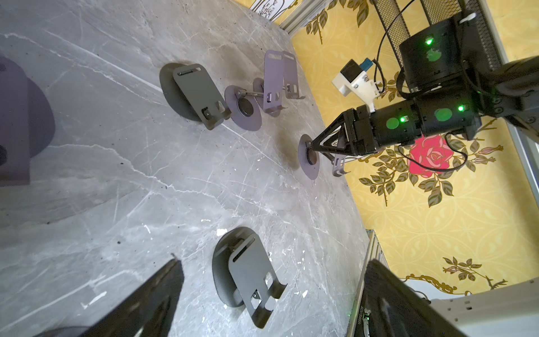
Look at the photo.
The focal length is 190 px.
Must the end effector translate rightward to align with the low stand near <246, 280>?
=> no
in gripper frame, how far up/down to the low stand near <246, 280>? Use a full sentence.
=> The up/down move of the end effector in its own frame that lines it up with the low stand near <246, 280> is 5.0 in down.
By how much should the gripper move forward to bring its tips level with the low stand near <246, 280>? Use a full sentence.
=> Only counting the approach direction, the low stand near <246, 280> is forward of the fingertip plane by 3.1 in.
